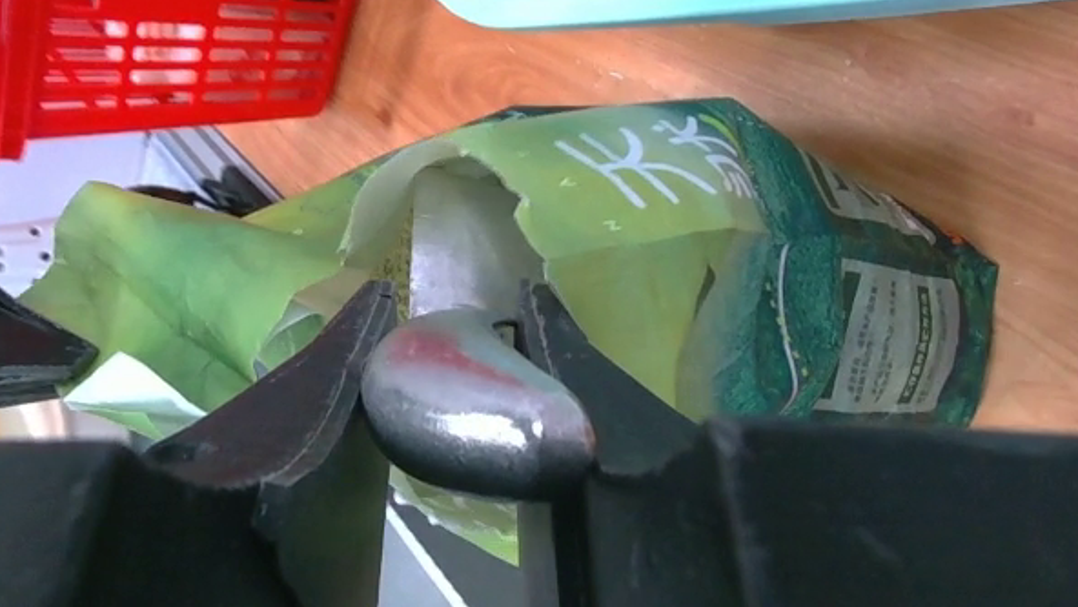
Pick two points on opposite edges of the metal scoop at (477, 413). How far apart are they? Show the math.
Actual span: about 1.8 cm
Edges: (416, 475), (529, 362)
Span in the image = sqrt((529 - 416)^2 + (475 - 362)^2) = 160 px
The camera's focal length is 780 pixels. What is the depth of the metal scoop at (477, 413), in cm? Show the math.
Depth = focal length * actual span / span in the image = 780 * 1.8 / 160 = 8.8 cm
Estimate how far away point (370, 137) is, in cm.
56.6
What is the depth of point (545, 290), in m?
0.132
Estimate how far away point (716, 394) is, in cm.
17.7
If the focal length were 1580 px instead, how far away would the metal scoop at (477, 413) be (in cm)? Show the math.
Depth = focal length * actual span / span in the image = 1580 * 1.8 / 160 = 17.8 cm
